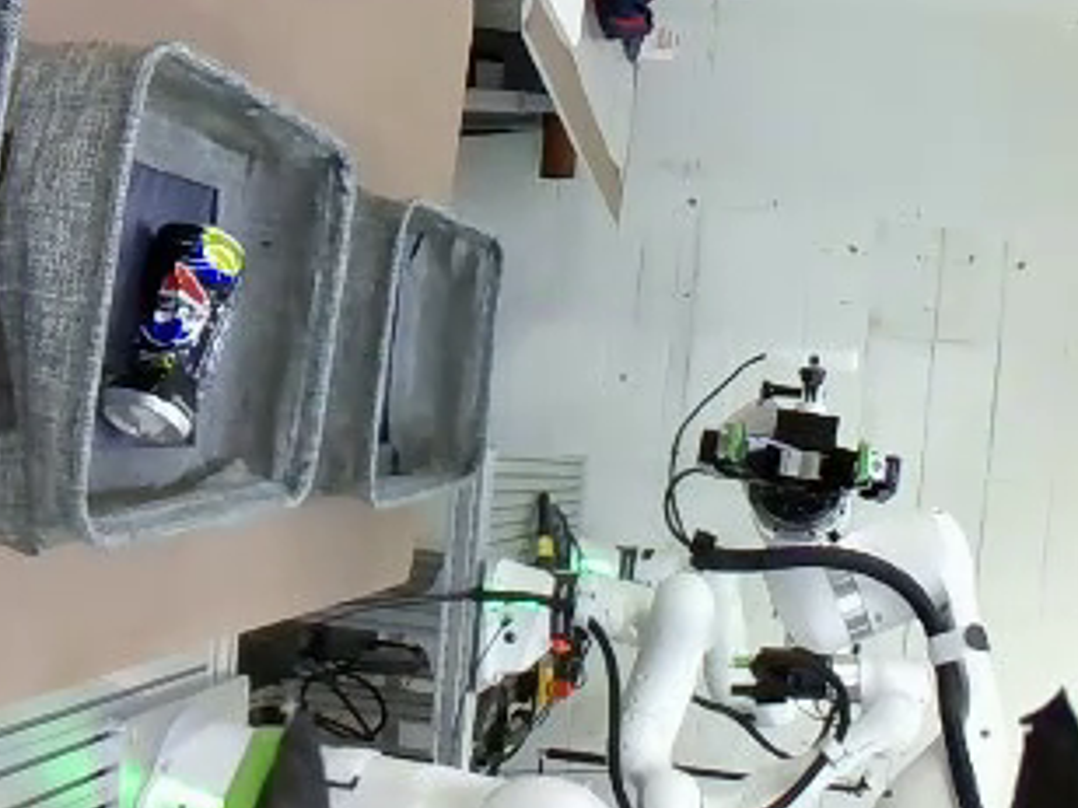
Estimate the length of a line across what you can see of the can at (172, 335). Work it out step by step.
Actual span ≈ 12.0 cm
Edge pixels: (140, 441), (206, 228)
Span in the image = sqrt((206 - 140)^2 + (441 - 228)^2) = 223 px
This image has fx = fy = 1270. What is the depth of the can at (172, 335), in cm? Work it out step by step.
Depth = focal length * actual span / span in the image = 1270 * 12.0 / 223 = 68.3 cm
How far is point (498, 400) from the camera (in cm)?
373.4
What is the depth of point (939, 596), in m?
1.049
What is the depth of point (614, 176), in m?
3.107
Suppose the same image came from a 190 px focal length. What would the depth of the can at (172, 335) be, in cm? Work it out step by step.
Depth = focal length * actual span / span in the image = 190 * 12.0 / 223 = 10.2 cm
